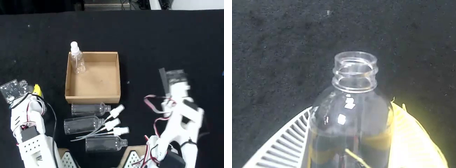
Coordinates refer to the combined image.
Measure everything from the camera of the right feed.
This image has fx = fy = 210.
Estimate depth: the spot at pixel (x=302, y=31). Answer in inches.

9.6 inches or so.

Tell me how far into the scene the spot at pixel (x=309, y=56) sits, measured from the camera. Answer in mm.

The spot at pixel (x=309, y=56) sits about 224 millimeters away.

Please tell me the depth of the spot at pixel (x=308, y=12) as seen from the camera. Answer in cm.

Estimated at 26.0 centimeters.

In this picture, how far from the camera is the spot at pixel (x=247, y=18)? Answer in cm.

25.0 centimeters from the camera.

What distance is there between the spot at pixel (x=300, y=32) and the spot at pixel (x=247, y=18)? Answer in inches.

Approximately 2.7 inches.

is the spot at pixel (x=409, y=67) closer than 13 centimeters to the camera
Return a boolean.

false

